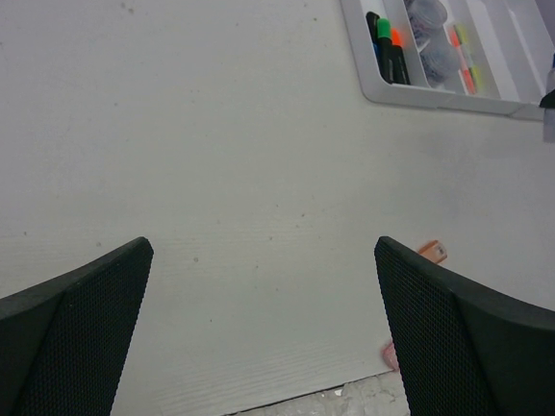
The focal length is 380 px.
If I'm looking through this camera, how far away is pixel <366, 385> (cm)?
Answer: 39.7
What distance is pixel <341, 28> from the camera at (cm)?
Answer: 56.5
Give me the depth of pixel <27, 405>. [cm]
Answer: 8.0
Pixel <239, 86> and pixel <345, 67>: which of them is farther from the lens?
Answer: pixel <345, 67>
What distance separates pixel <148, 164> from the camera (cm)?
Answer: 39.3
